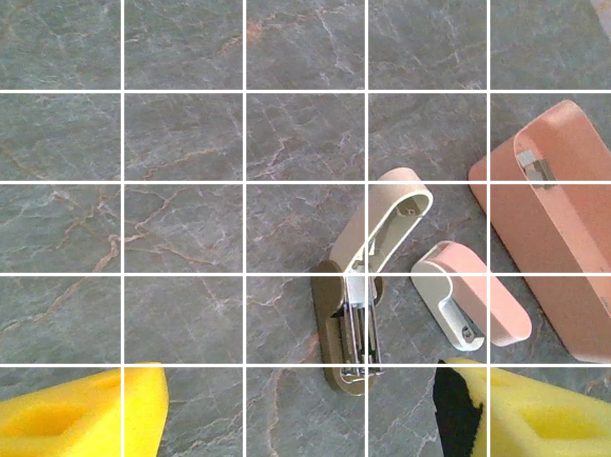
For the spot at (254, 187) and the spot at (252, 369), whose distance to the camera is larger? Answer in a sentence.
Of the pair the spot at (254, 187) and the spot at (252, 369), the one farther out is the spot at (254, 187).
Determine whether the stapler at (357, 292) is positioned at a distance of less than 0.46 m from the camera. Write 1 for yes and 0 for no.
1
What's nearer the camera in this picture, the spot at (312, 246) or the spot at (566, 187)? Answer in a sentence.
For the spot at (312, 246) versus the spot at (566, 187), closer to the camera is the spot at (312, 246).
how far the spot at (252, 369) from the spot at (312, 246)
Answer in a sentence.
distance from the spot at (252, 369) to the spot at (312, 246) is roughly 0.071 m
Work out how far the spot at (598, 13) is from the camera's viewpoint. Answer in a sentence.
The camera is separated from the spot at (598, 13) by 0.617 m.
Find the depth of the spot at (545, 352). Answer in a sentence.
Seen from the camera, the spot at (545, 352) lies at a depth of 0.296 m.
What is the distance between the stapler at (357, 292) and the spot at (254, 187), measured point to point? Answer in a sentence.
The stapler at (357, 292) and the spot at (254, 187) are 0.074 m apart.
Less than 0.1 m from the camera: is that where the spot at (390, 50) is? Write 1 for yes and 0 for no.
0
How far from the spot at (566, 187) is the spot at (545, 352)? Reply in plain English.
Straight-line distance, the spot at (545, 352) to the spot at (566, 187): 0.156 m.
